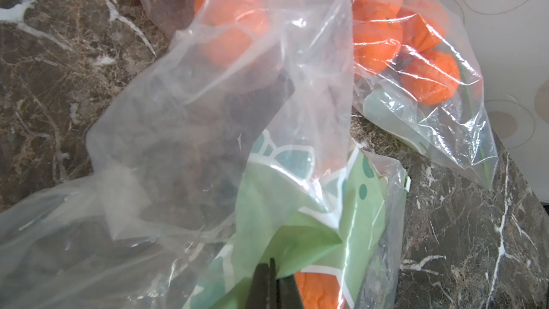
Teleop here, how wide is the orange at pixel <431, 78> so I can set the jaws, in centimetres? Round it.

6 centimetres

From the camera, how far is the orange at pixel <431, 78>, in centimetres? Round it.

26 centimetres

